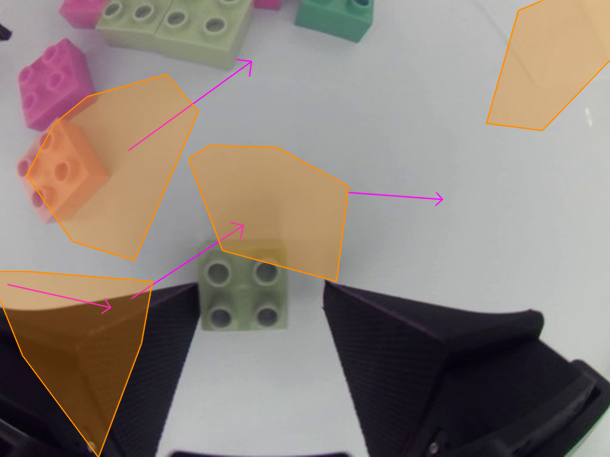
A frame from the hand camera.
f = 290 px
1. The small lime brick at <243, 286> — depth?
The small lime brick at <243, 286> sits 9.9 centimeters from the camera.
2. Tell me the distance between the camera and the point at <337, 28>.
From the look of it, the point at <337, 28> is 10.5 centimeters from the camera.
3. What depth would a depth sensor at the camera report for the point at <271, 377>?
From the look of it, the point at <271, 377> is 12.2 centimeters from the camera.
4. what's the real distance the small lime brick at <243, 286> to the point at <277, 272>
The distance of the small lime brick at <243, 286> from the point at <277, 272> is about 1.3 centimeters.
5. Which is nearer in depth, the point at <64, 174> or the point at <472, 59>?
Out of the point at <64, 174> and the point at <472, 59>, closest to the camera is the point at <64, 174>.
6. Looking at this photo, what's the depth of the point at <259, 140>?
The camera sees the point at <259, 140> at a depth of 11.0 centimeters.
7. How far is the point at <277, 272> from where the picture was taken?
The point at <277, 272> has a depth from the camera of 9.9 centimeters.
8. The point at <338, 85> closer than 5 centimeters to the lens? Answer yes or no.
No.
